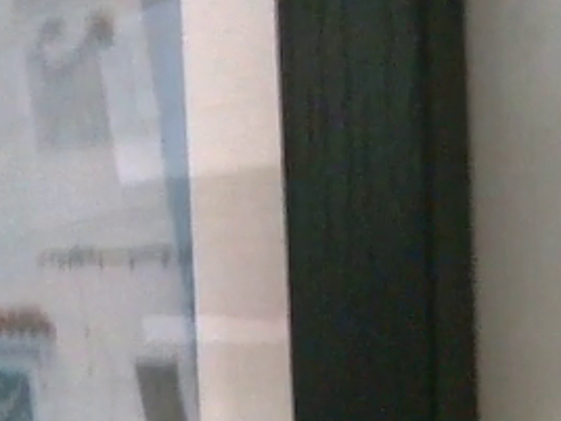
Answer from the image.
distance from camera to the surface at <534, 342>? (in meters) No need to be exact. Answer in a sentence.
From the viewpoint of this photo, the surface at <534, 342> is 0.11 m away.
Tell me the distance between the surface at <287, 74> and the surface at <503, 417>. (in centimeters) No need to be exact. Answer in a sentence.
The distance separating the surface at <287, 74> and the surface at <503, 417> is roughly 6 cm.
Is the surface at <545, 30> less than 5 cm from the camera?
No
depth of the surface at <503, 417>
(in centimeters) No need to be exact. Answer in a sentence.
Looking through the camera, the surface at <503, 417> is about 11 cm away.
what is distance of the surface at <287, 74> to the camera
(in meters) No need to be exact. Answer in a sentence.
From the lens, the surface at <287, 74> is about 0.12 m away.
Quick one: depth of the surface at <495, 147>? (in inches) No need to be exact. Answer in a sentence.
Seen from the camera, the surface at <495, 147> lies at a depth of 4 in.
